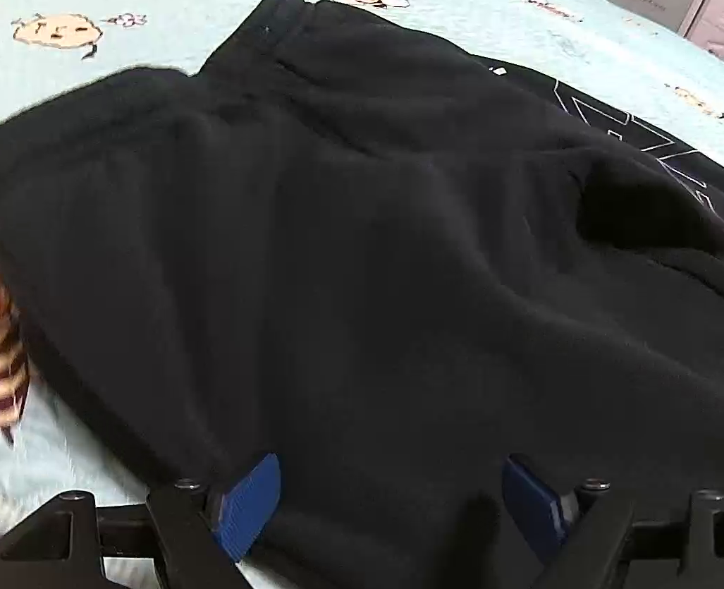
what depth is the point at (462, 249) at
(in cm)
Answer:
20.8 cm
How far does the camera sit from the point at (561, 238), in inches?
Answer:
10.0 in
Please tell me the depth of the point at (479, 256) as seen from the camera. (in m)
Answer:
0.209 m
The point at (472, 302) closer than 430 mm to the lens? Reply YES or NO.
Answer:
YES
